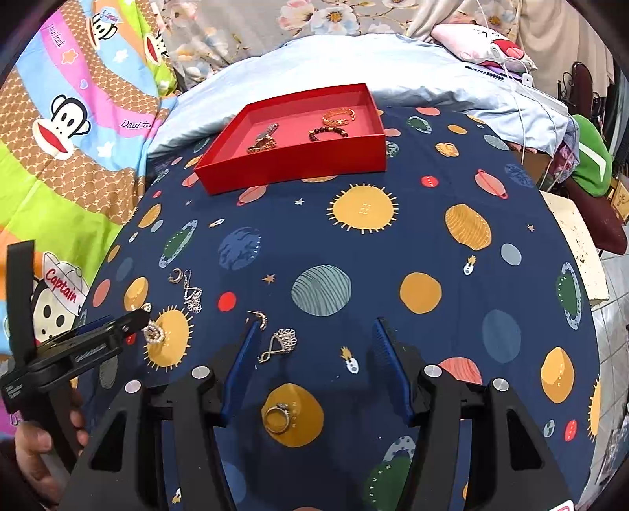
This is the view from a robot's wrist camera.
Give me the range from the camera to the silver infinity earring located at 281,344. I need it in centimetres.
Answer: 17.9 centimetres
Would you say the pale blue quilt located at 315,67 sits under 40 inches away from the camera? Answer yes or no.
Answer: yes
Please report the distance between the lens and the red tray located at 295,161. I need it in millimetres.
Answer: 262 millimetres
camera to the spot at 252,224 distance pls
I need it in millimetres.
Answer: 259 millimetres
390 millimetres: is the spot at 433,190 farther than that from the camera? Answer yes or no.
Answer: no
